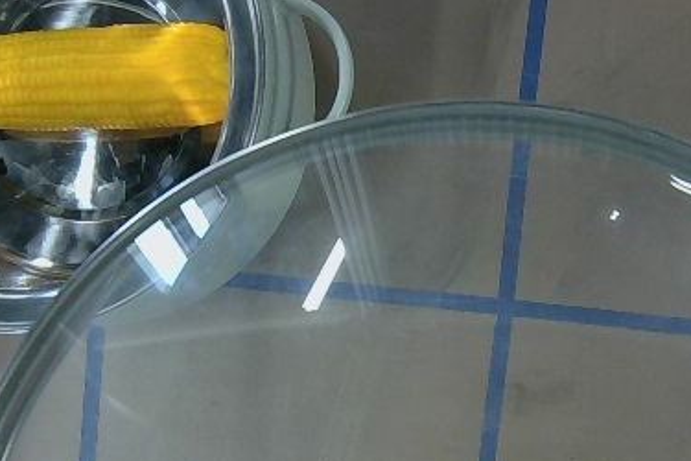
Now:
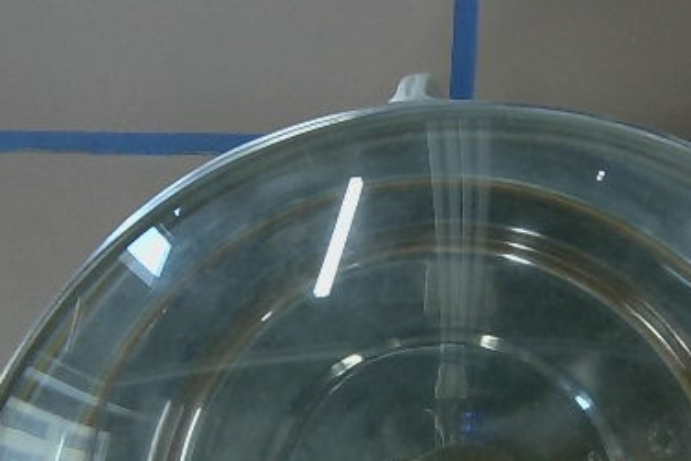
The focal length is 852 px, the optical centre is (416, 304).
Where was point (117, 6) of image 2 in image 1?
out of view
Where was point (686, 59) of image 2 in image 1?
out of view
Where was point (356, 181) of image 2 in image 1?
out of view
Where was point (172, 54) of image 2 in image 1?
out of view
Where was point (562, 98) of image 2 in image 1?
out of view
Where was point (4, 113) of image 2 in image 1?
out of view
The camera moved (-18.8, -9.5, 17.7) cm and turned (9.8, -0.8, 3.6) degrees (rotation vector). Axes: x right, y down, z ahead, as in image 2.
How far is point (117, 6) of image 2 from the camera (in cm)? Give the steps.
Match in image 1: out of view, so can't triangulate
Depth: about 36.6 cm
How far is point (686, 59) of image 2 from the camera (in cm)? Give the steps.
Match in image 1: out of view, so can't triangulate
Depth: about 34.7 cm
